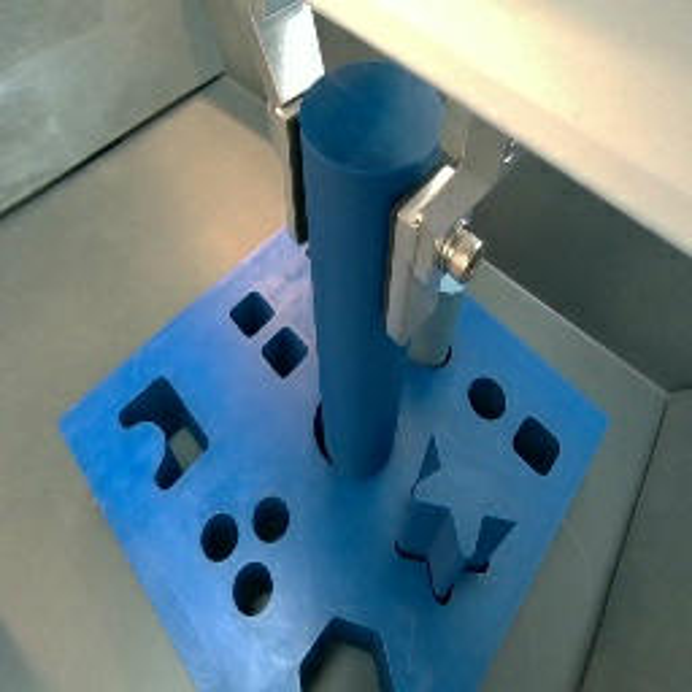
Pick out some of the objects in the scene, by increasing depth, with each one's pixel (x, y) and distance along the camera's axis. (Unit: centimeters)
- blue star block: [458, 517]; 16.9 cm
- blue board with holes: [201, 455]; 23.4 cm

